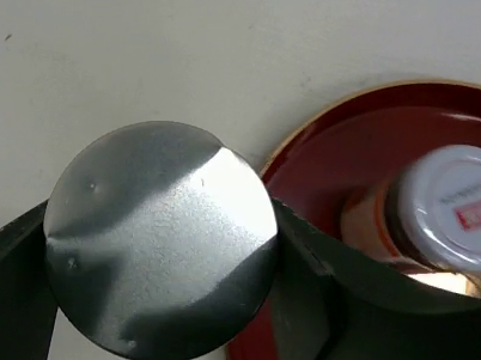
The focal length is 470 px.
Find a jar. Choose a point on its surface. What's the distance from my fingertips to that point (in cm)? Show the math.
Where the fingertips would meet: pixel (164, 208), depth: about 14.9 cm
Jar: pixel (457, 212), depth: about 21.7 cm
Ahead = object depth - fingertip depth = 21.7 - 14.9 = 6.8 cm
Right of the fingertips: about 13.6 cm
Down from the fingertips: about 1.0 cm
Total distance = sqrt(ahead^2 + right^2 + down^2) = sqrt(6.8^2 + 13.6^2 + 1.0^2) = 15.2 cm
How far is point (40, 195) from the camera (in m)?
0.310
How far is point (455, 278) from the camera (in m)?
0.223
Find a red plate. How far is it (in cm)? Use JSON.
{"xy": [361, 140], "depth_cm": 32.6}
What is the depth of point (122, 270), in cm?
10.9
